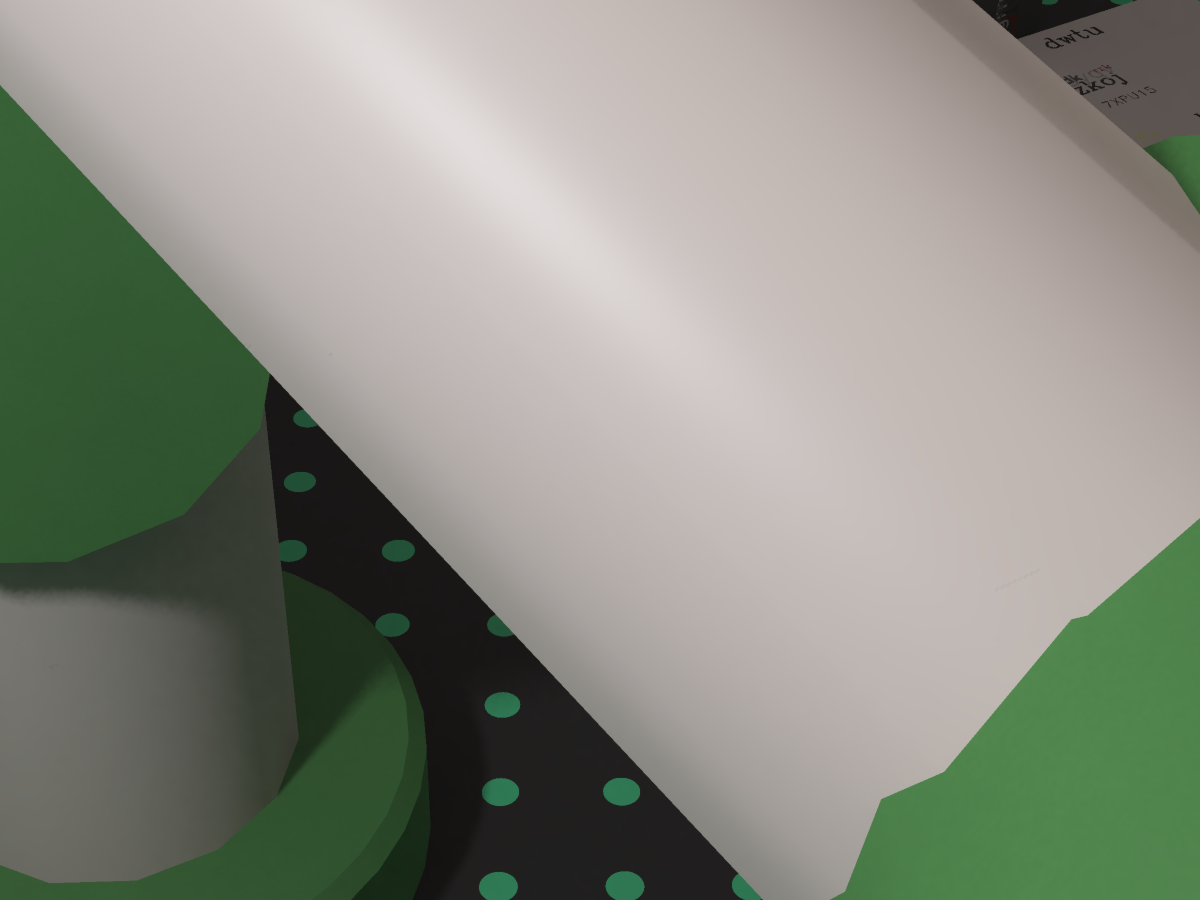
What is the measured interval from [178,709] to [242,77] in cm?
25.6

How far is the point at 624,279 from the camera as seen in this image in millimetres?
205

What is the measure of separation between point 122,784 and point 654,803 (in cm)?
14.2

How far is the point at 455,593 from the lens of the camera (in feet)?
1.974

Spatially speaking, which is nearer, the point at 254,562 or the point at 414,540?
the point at 254,562

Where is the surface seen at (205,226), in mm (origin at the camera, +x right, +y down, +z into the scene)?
(-42, -24, 232)

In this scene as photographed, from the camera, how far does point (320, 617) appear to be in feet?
1.780

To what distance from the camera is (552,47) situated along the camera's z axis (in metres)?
0.210

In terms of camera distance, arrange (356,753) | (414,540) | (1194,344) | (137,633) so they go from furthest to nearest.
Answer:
(414,540) > (356,753) > (137,633) > (1194,344)

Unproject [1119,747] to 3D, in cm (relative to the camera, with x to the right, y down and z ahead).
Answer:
(4.2, 2.4, 17.7)

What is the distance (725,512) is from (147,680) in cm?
26.8

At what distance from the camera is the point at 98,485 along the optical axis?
384mm

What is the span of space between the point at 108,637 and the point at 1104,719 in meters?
0.289

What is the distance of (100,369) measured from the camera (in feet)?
1.209

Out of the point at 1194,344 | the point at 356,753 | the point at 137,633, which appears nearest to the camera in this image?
the point at 1194,344

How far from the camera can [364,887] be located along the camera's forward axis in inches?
19.01

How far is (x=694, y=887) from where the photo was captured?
1.716 feet

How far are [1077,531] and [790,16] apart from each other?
0.058m

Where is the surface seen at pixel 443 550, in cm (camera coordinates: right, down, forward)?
(-1.7, 1.1, 23.5)

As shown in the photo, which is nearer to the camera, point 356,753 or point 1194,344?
point 1194,344

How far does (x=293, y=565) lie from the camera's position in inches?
24.00

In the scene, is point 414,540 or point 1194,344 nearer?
point 1194,344

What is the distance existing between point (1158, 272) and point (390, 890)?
1.080ft
